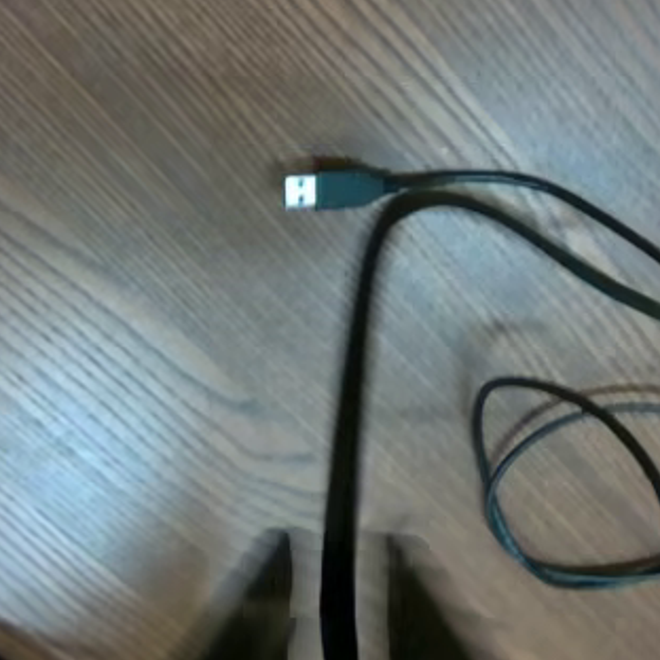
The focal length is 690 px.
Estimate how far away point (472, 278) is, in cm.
30.5
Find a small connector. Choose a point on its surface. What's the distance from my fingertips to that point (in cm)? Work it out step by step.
Where the fingertips would meet: at (340, 565), depth ≈ 9.5 cm
Small connector: at (337, 187), depth ≈ 28.9 cm
Ahead = object depth - fingertip depth = 28.9 - 9.5 = 19.4 cm
Right of the fingertips ≈ -0.3 cm
Down from the fingertips ≈ -9.0 cm
Straight-line distance = √(ahead² + right² + down²) = √(19.4² + (-0.3)² + (-9.0)²) = 21.4 cm
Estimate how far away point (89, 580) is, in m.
0.349
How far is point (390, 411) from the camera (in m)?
0.324
